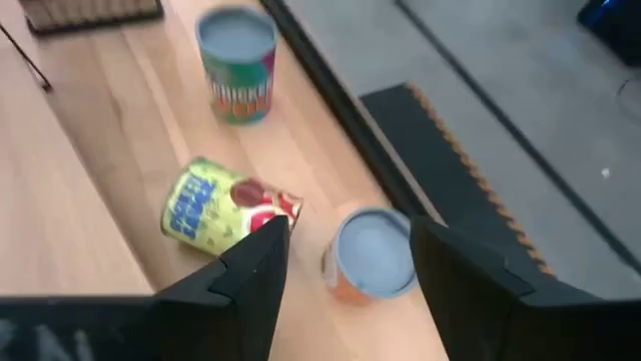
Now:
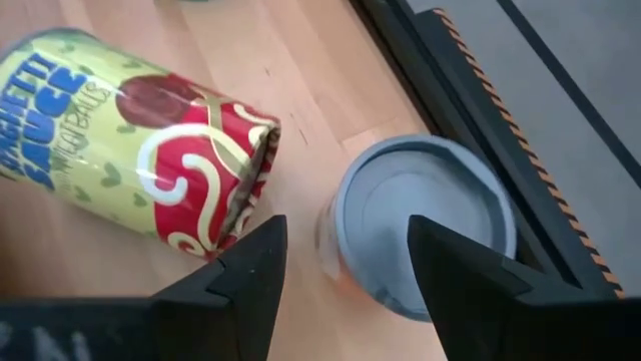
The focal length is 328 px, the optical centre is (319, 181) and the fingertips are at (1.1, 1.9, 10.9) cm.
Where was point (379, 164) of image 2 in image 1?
[357, 224]
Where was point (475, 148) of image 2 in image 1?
[410, 213]
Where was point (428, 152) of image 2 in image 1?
[383, 216]
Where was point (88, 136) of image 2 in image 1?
[218, 213]
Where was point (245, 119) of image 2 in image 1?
[288, 200]
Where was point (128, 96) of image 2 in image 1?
[235, 192]
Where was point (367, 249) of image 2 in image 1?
[353, 265]
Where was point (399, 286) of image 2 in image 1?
[374, 278]
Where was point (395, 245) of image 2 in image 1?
[367, 263]
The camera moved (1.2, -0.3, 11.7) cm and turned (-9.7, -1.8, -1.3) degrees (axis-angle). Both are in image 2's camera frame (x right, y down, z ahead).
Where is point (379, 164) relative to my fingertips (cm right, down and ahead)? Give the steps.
Same point in image 1: (357, 224)
Lens distortion: small, but the shift is too small to rely on once the turn is undone
Estimated depth ~ 11.5 cm
Right of the camera = (x - centre x) * depth / focal length = (379 - 319) * 11.5 / 328 = 2.1 cm
Down from the camera = (y - centre y) * depth / focal length = (164 - 181) * 11.5 / 328 = -0.6 cm
From the fingertips = (right, down, depth) - fingertips = (2.1, -0.6, 11.5) - (1.1, 1.9, 10.9) = (1.0, -2.5, 0.6) cm
Between the fingers? no
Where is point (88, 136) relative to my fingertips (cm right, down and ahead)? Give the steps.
Same point in image 1: (218, 213)
Lens distortion: small
With the camera's turn undone = (218, 213) rotated by (9.7, 1.8, 1.3) degrees = (229, 155)
Parallax in x = 229 - 88 = 141 px
Pixels from centre = 229 - 319 = -90 px
Depth = (focal length * move right - pixels from centre * move ahead) / parallax = (328 * 1.2 - (-90) * 11.7) / 141 = (393.6 - (-1053)) / 141 = 1446.6 / 141 = 10.3 cm
Right of the camera = (x - centre x) * depth / focal length = (88 - 319) * 10.3 / 328 = -7.3 cm
Down from the camera = (y - centre y) * depth / focal length = (136 - 181) * 10.3 / 328 = -1.4 cm
From the fingertips = (right, down, depth) - fingertips = (-7.3, -1.4, 10.3) - (1.1, 1.9, 10.9) = (-8.4, -3.3, -0.6) cm
Between the fingers? no
